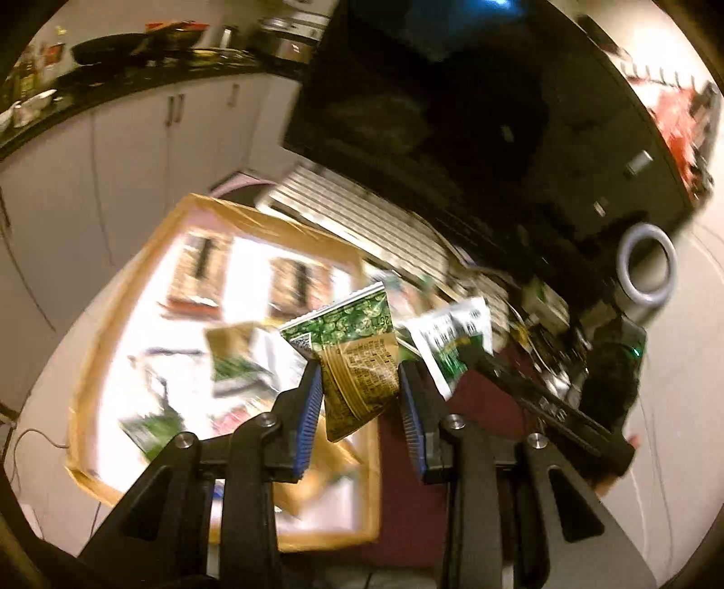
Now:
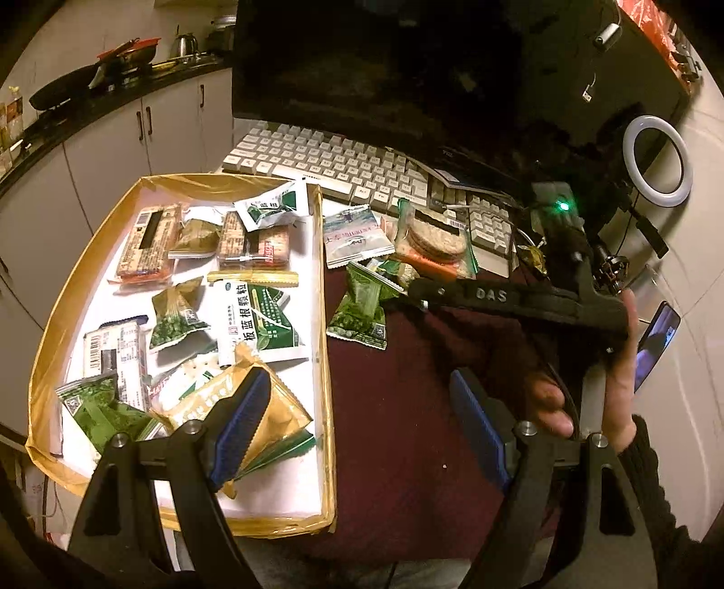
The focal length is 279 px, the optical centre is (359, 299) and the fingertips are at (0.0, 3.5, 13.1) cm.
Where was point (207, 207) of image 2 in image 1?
[255, 244]
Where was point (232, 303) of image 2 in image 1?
[289, 354]
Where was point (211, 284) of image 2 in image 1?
[265, 329]
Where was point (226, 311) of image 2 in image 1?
[286, 362]
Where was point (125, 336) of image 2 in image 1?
[183, 368]
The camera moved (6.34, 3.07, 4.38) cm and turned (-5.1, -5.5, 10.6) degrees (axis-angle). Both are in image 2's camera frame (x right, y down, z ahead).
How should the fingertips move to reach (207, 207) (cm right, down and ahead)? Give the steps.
Same point in image 1: (255, 244)
Lens distortion: too large to triangulate
Depth by eye: about 26.8 cm
Right of the camera: about -17.1 cm
Down from the camera: about -10.3 cm
From the fingertips = (right, down, depth) - fingertips = (-17.1, -10.3, 26.8) - (0.0, 3.5, 13.1) = (-17.1, -13.8, 13.7) cm
Would closing now pinch that exact spot? no
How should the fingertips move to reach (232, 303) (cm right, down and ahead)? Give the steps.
Same point in image 1: (289, 354)
Lens distortion: too large to triangulate
Depth by eye: about 18.9 cm
Right of the camera: about -9.3 cm
Down from the camera: about 0.3 cm
From the fingertips = (right, down, depth) - fingertips = (-9.3, 0.3, 18.9) - (0.0, 3.5, 13.1) = (-9.3, -3.2, 5.8) cm
Would closing now pinch that exact spot? no
